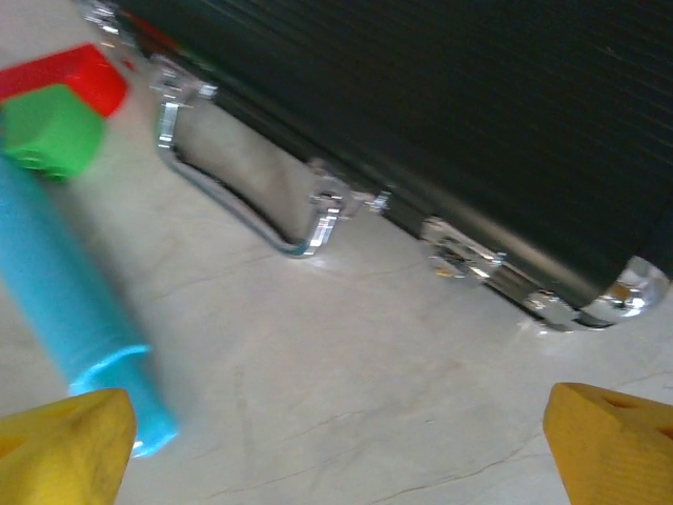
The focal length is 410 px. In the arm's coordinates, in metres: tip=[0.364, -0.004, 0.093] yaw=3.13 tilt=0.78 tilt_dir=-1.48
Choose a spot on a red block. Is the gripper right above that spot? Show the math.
Red block: pixel (79, 74)
Where the gripper would land: (358, 401)
Gap right in the image: about -0.128 m
Gap up in the image: about 0.149 m
Image right, in the arm's axes = (cos(yaw), sin(yaw)) = (cos(3.13), sin(3.13)) = (-1.000, 0.012)
Image up, in the arm's axes = (-sin(yaw), cos(yaw)) = (-0.012, -1.000)
Move = gap right * image right + gap up * image up = -0.128 * (-1.000, 0.012) + 0.149 * (-0.012, -1.000) = (0.126, -0.151) m
New position = tip + move = (0.364, -0.004) + (0.126, -0.151) = (0.490, -0.155) m
Distance to move = sqrt(0.126^2 + (-0.151)^2) = 0.197 m
Lined up (within 0.02 m)? 0.197 >= 0.02, so no
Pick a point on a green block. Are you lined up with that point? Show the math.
Green block: pixel (47, 132)
Where the gripper would land: (358, 401)
Gap right in the image: about -0.138 m
Gap up in the image: about 0.118 m
Image right, in the arm's axes = (cos(yaw), sin(yaw)) = (cos(3.13), sin(3.13)) = (-1.000, 0.012)
Image up, in the arm's axes = (-sin(yaw), cos(yaw)) = (-0.012, -1.000)
Move = gap right * image right + gap up * image up = -0.138 * (-1.000, 0.012) + 0.118 * (-0.012, -1.000) = (0.137, -0.120) m
New position = tip + move = (0.364, -0.004) + (0.137, -0.120) = (0.501, -0.124) m
Distance to move = sqrt(0.137^2 + (-0.120)^2) = 0.182 m
Lined up (within 0.02 m)? 0.182 >= 0.02, so no
